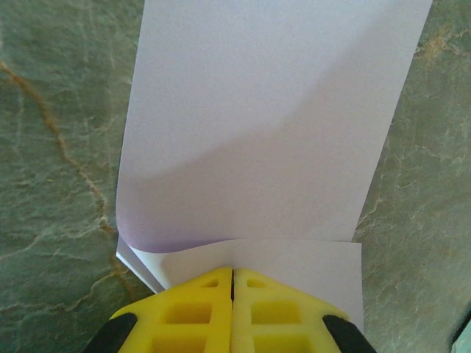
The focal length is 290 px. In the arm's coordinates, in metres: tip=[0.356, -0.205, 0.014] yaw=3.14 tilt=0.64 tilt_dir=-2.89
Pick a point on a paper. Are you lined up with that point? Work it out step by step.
Paper: pixel (324, 268)
Going straight down, the gripper lands at: (232, 281)
Offset right in the picture: about 0.046 m
Offset up in the picture: about -0.013 m, after correcting for the viewing angle (in raw pixels, the point is above the landing spot)
Picture right, in the arm's axes = (cos(yaw), sin(yaw)) = (cos(3.14), sin(3.14)) = (-1.000, 0.002)
Picture up, in the arm's axes = (-sin(yaw), cos(yaw)) = (-0.002, -1.000)
Move = offset right * picture right + offset up * picture up = 0.046 * (-1.000, 0.002) + (-0.013) * (-0.002, -1.000) = (-0.046, 0.013) m
Target = tip + move = (0.356, -0.205) + (-0.046, 0.013) = (0.310, -0.192) m
Distance to move = sqrt((-0.046)^2 + 0.013^2) = 0.048 m
Lined up (within 0.02 m)? 0.048 >= 0.02, so no
